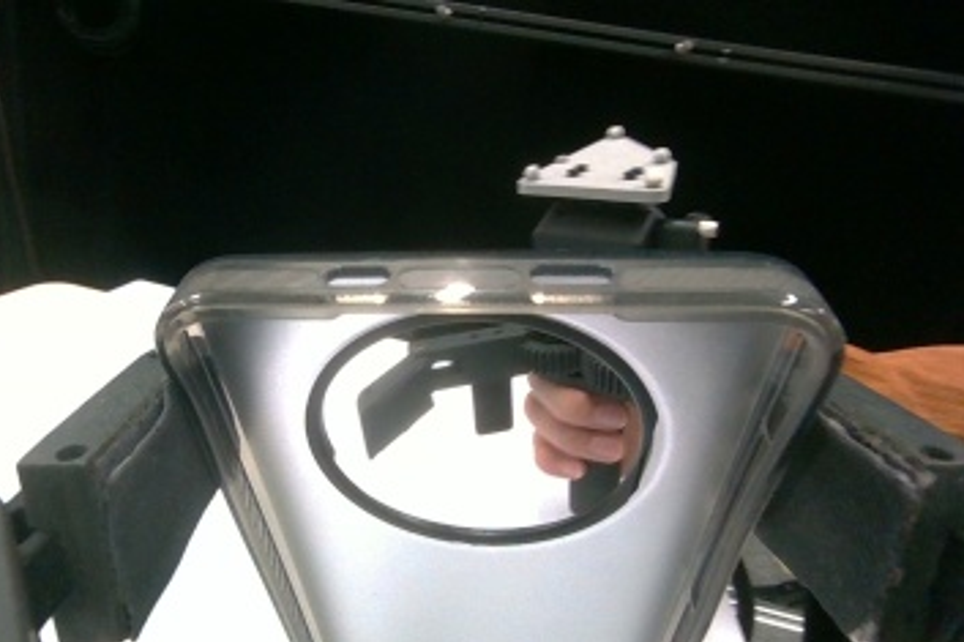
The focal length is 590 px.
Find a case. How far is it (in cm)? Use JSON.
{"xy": [435, 553], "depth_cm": 8.9}
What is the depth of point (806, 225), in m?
1.024
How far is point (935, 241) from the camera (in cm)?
98.7
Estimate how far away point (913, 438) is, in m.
0.066
